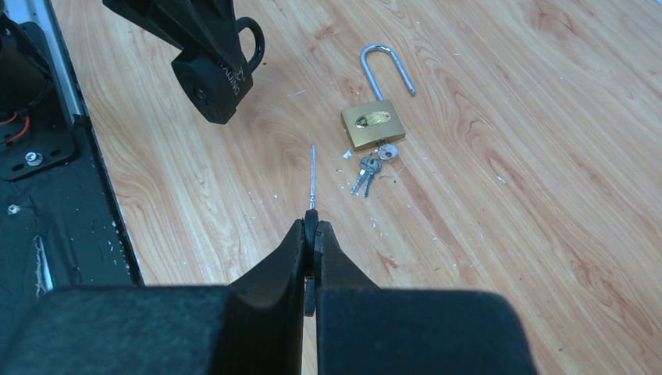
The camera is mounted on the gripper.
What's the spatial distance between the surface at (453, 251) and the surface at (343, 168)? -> 13.4 cm
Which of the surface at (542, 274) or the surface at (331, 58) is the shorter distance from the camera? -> the surface at (542, 274)
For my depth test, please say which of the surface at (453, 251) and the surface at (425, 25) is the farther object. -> the surface at (425, 25)
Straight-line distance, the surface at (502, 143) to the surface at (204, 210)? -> 31.8 cm
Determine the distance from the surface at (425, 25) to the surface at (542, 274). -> 31.4 cm
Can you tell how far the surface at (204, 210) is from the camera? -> 32.5 cm
